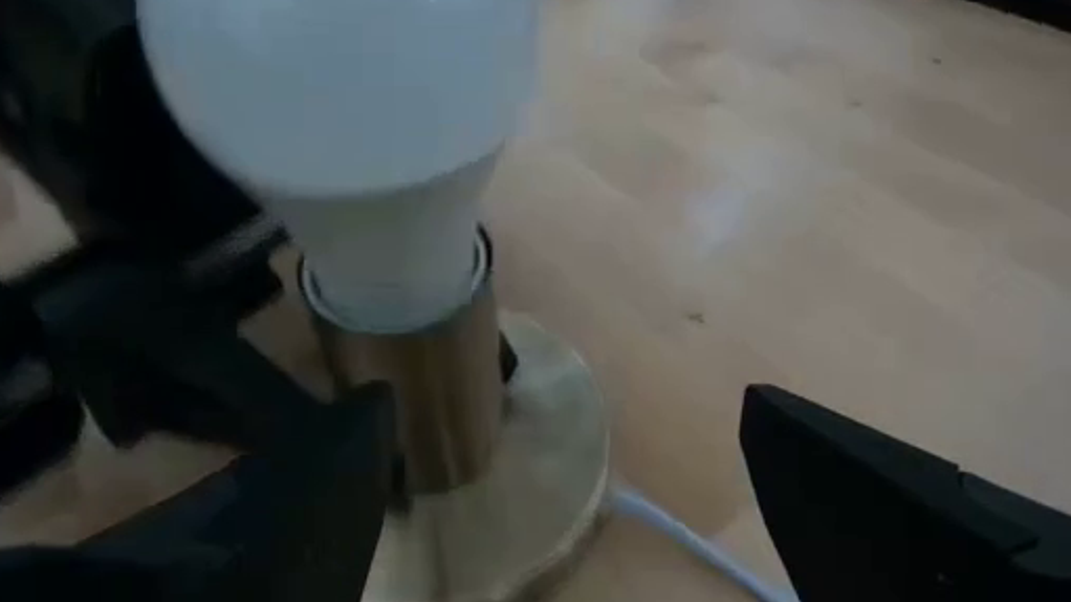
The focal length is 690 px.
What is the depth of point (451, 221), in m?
0.11
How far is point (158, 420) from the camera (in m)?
0.17
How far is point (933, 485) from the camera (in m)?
0.07
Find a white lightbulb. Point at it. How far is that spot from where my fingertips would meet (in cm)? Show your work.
Where the fingertips would meet: pixel (575, 398), depth ~ 10.9 cm
White lightbulb: pixel (340, 13), depth ~ 8.4 cm
Forward = object depth - fingertip depth = 8.4 - 10.9 = -2.5 cm
Right of the fingertips ~ -3.1 cm
Down from the fingertips ~ -5.2 cm
Distance = sqrt(forward**2 + right**2 + down**2) = sqrt((-2.5)**2 + (-3.1)**2 + (-5.2)**2) = 6.5 cm
